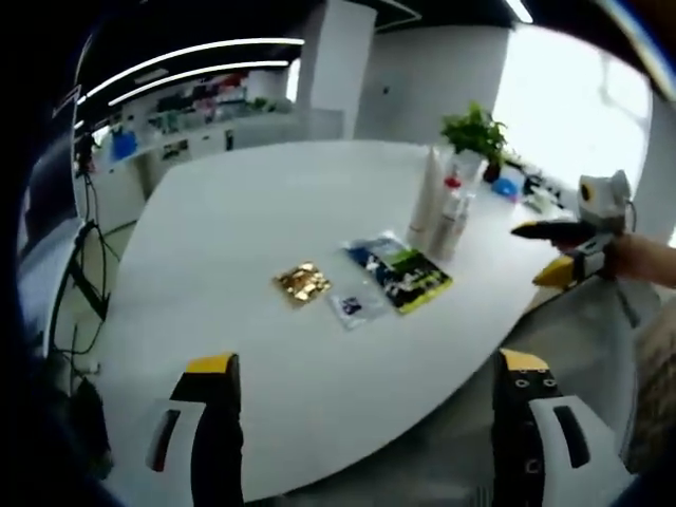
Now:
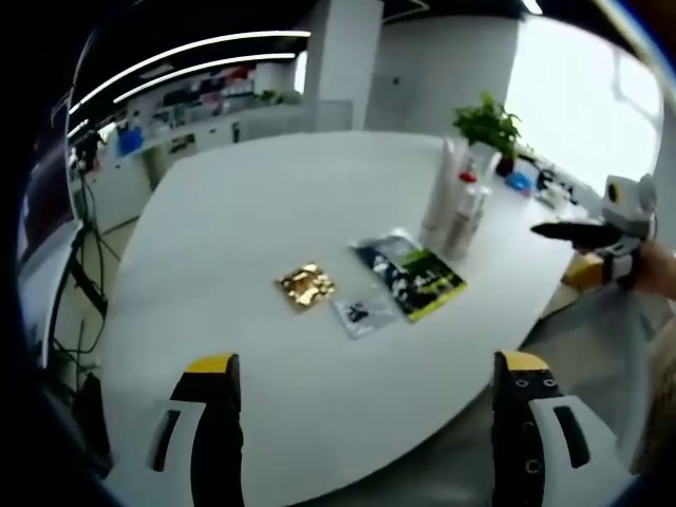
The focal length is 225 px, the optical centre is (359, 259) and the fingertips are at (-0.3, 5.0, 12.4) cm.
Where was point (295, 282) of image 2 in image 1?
[293, 279]
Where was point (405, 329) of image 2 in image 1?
[396, 320]
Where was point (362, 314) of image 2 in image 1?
[356, 307]
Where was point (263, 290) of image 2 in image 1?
[261, 289]
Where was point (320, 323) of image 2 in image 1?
[316, 317]
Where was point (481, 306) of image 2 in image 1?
[467, 301]
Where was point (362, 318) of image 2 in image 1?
[356, 311]
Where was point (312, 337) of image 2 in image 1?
[309, 329]
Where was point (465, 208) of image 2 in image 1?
[450, 210]
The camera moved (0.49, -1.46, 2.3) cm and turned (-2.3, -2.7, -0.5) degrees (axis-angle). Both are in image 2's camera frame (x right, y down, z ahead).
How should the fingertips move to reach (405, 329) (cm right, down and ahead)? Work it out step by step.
In image 1: (396, 320)
Lens distortion: small
With the camera's turn undone = (396, 320) rotated by (2.3, 2.7, 0.5) degrees = (406, 311)
Disparity in y = 311 - 329 = -18 px
Pixels from centre = 311 - 259 = 52 px
Depth = (focal length * move down - pixels from centre * move ahead) / disparity = (225 * (-1.46) - 52 * 2.3) / (-18) = (-328.5 - 119.6) / (-18) = -448.1 / (-18) = 24.9 cm
Right of the camera ~ 5.3 cm
Down from the camera ~ 8.0 cm
Offset = (right, down, depth) - fingertips = (5.3, 8.0, 24.9) - (-0.3, 5.0, 12.4) = (5.6, 3.0, 12.5) cm
Would closing now pinch that exact spot? no
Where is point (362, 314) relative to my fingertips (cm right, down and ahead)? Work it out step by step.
In image 1: (356, 307)
Lens distortion: small
With the camera's turn undone = (356, 307) rotated by (2.3, 2.7, 0.5) degrees = (366, 298)
Disparity in y = 298 - 314 = -16 px
Pixels from centre = 298 - 259 = 39 px
Depth = (focal length * move down - pixels from centre * move ahead) / disparity = (225 * (-1.46) - 39 * 2.3) / (-16) = (-328.5 - 89.7) / (-16) = -418.2 / (-16) = 26.1 cm
Right of the camera = (x - centre x) * depth / focal length = (362 - 359) * 26.1 / 225 = 0.3 cm
Down from the camera = (y - centre y) * depth / focal length = (314 - 259) * 26.1 / 225 = 6.4 cm
Offset = (right, down, depth) - fingertips = (0.3, 6.4, 26.1) - (-0.3, 5.0, 12.4) = (0.6, 1.4, 13.7) cm
Would closing now pinch that exact spot? no
